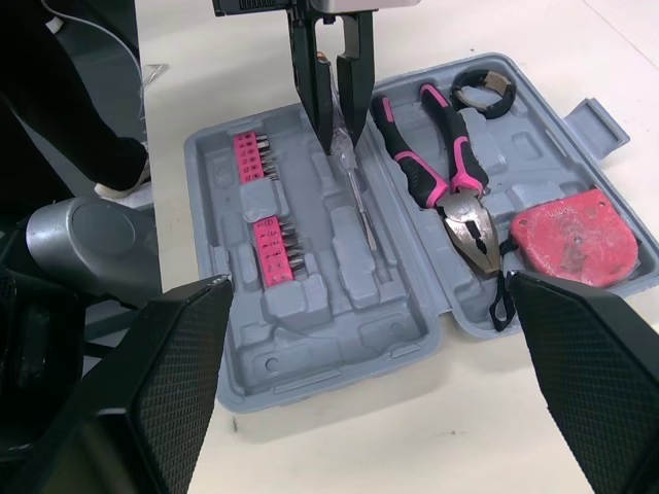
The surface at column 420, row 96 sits 12 in from the camera.
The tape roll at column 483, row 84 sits 12 in from the camera.
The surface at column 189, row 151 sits 11 in from the camera.
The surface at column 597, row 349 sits 3 in from the camera.
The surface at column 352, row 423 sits 8 in from the camera.
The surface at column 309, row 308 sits 9 in from the camera.
